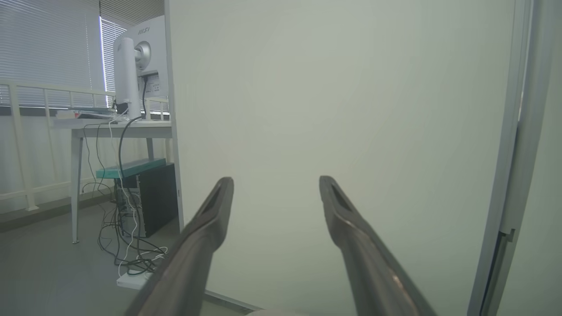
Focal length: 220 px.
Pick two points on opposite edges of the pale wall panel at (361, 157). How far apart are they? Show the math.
Physical size ≈ 95.8 cm
Opposite edges: (179, 157), (496, 157)
Apparent size = 496 - 179 = 317 px
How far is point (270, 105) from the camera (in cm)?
66.5
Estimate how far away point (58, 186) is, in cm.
202.8
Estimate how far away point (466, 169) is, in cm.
50.6
